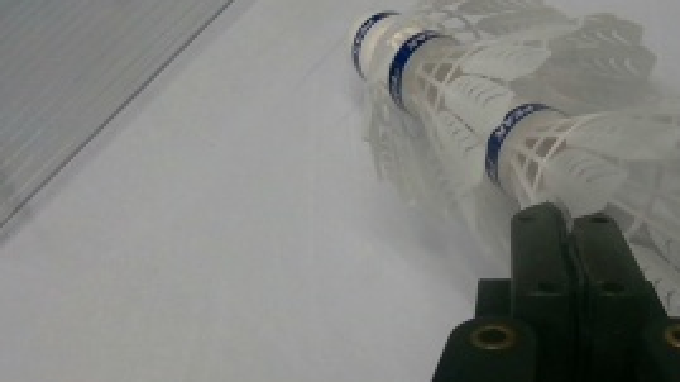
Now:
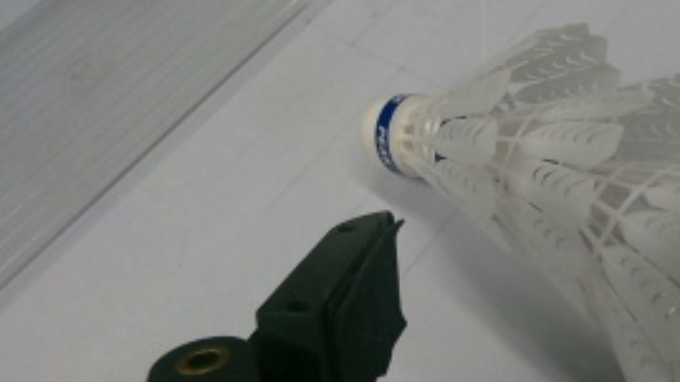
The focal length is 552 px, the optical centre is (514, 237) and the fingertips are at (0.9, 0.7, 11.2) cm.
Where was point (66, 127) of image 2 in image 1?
[112, 30]
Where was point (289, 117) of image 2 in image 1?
[310, 13]
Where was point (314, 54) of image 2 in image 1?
out of view
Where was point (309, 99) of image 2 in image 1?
out of view
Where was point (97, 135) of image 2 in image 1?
[139, 36]
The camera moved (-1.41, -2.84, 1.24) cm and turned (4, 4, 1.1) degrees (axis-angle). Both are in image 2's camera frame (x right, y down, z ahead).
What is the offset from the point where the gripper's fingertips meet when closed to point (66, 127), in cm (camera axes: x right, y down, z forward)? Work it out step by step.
Match in image 1: (112, 30)
Lens distortion: small
Without the rotation = (112, 30) rotated by (-4, -4, -1.1) degrees = (57, 71)
Shift in y = 71 − 127 = -56 px
Pixels from centre = 71 − 237 = -166 px
Depth = (focal length × move down − pixels from centre × move ahead) ÷ shift = (552 × (-2.84) − (-166) × 1.24) ÷ (-56) = (-1567.68 − (-205.84)) ÷ (-56) = -1361.84 ÷ (-56) = 24.3 cm
Right of the camera ≈ -20.0 cm
Down from the camera ≈ -4.9 cm
From the fingertips = (right, down, depth) − fingertips = (-20.0, -4.9, 24.3) − (0.9, 0.7, 11.2) = (-20.9, -5.6, 13.1) cm
Would closing now pinch that exact spot? no
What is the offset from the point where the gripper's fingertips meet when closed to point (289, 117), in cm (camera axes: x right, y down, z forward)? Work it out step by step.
Match in image 1: (310, 13)
Lens distortion: small
Without the rotation = (310, 13) rotated by (-4, -4, -1.1) degrees = (267, 55)
Shift in y = 55 − 117 = -62 px
Pixels from centre = 55 − 237 = -182 px
Depth = (focal length × move down − pixels from centre × move ahead) ÷ shift = (552 × (-2.84) − (-182) × 1.24) ÷ (-62) = (-1567.68 − (-225.68)) ÷ (-62) = -1342 ÷ (-62) = 21.6 cm
Right of the camera = (x − centre x) × depth ÷ focal length = (289 − 514) × 21.6 ÷ 552 = -8.8 cm
Down from the camera = (y − centre y) × depth ÷ focal length = (117 − 237) × 21.6 ÷ 552 = -4.7 cm
From the fingertips = (right, down, depth) − fingertips = (-8.8, -4.7, 21.6) − (0.9, 0.7, 11.2) = (-9.7, -5.4, 10.4) cm
Would closing now pinch that exact spot? no
